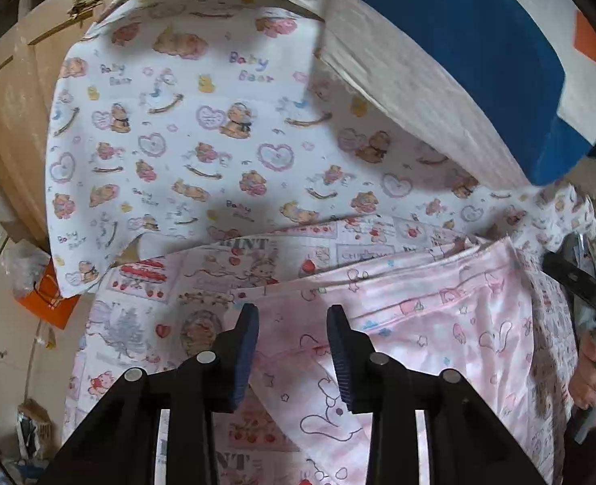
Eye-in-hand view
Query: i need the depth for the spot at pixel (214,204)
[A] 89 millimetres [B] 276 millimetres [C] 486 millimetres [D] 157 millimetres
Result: B
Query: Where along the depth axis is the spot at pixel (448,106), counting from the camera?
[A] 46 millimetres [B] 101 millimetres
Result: B
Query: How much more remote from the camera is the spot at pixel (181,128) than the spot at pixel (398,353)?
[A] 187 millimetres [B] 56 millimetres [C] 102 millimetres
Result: B
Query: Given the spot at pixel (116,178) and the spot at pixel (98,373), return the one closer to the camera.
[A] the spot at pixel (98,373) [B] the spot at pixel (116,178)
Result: A
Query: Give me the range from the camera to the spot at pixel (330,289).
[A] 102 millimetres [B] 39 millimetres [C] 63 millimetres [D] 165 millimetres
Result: D
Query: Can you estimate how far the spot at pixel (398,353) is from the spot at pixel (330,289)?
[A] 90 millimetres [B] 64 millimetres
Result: B
